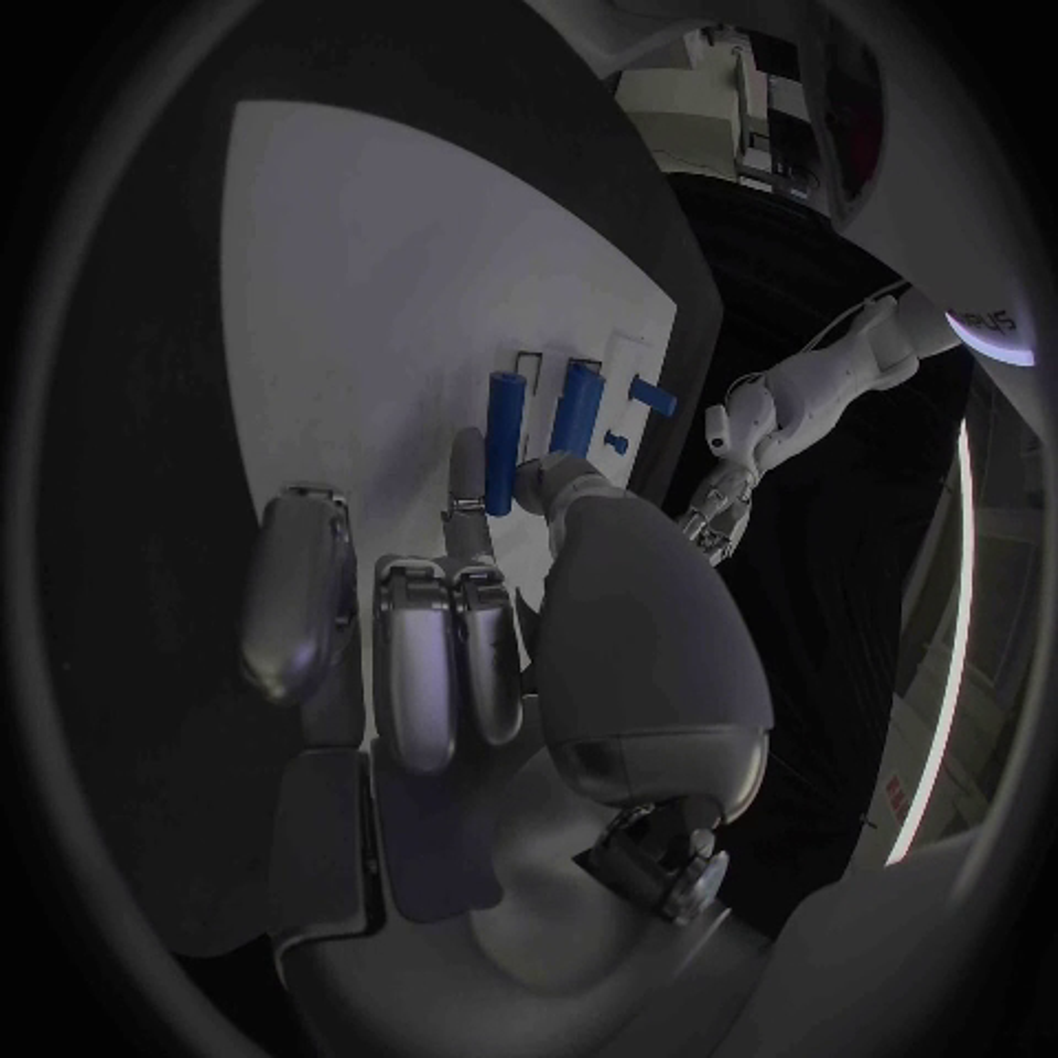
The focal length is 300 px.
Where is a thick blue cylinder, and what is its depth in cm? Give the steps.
Location: (578, 406)
Edges: (557, 405), (596, 415)
Size in pixels = sqrt((596 - 557)**2 + (415 - 405)**2) = 40 px
Physical size ~ 2.4 cm
Distance from the camera = focal length * physical size / size in pixels = 300 * 2.4 / 40 = 18.0 cm
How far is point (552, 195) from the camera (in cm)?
11.9
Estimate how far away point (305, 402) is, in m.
0.084
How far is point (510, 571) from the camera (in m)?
0.222
